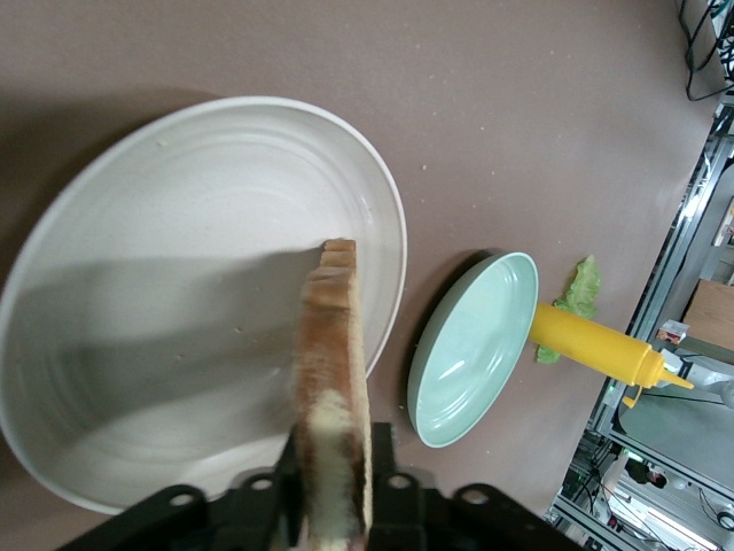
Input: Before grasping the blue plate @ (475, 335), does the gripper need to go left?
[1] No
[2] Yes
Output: [1] No
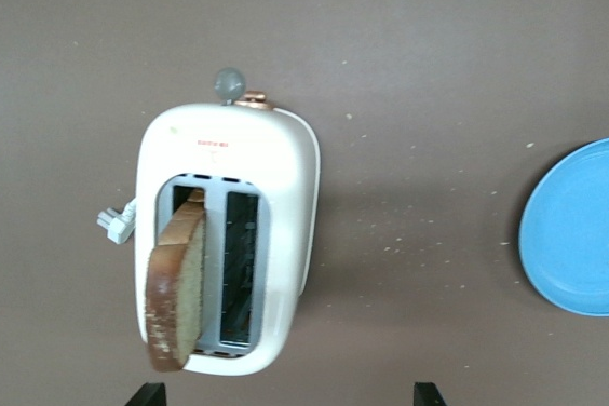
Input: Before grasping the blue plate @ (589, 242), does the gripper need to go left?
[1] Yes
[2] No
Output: [2] No
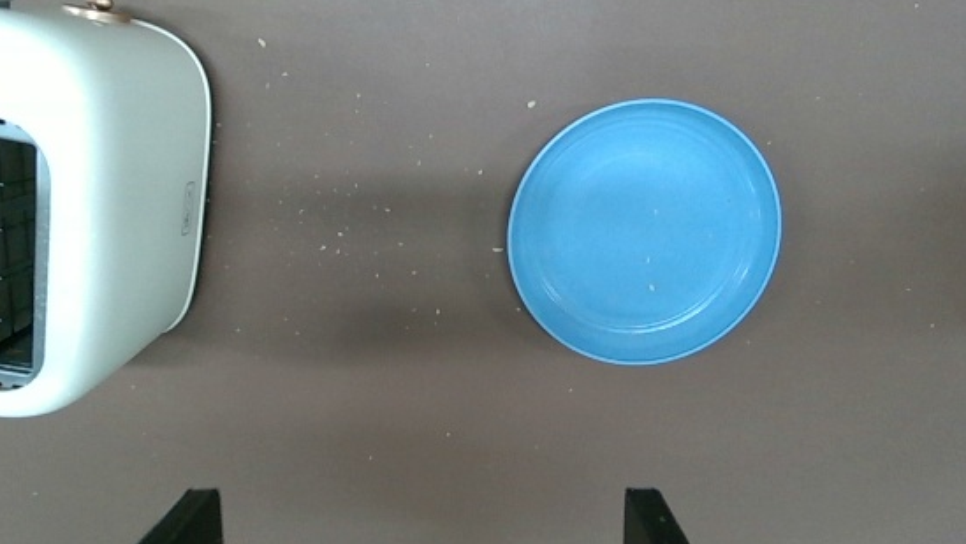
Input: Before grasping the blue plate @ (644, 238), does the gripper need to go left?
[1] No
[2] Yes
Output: [1] No
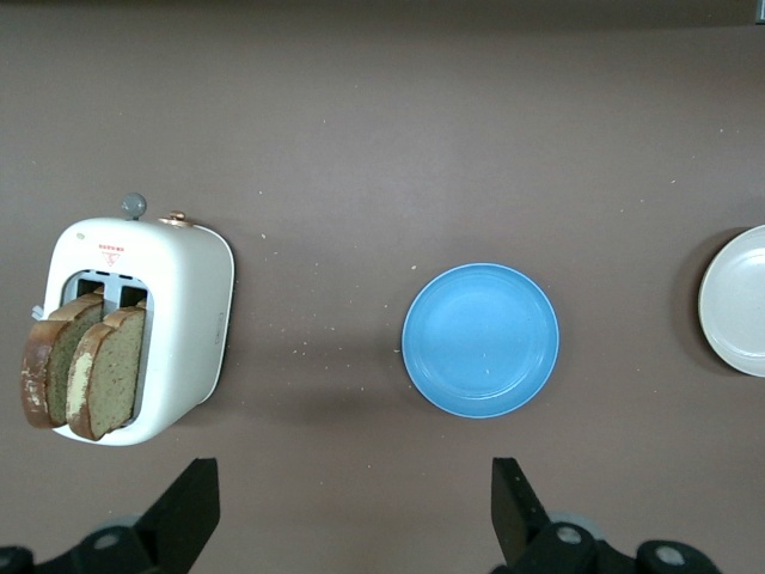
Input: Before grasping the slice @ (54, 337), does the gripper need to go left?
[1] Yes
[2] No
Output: [1] Yes
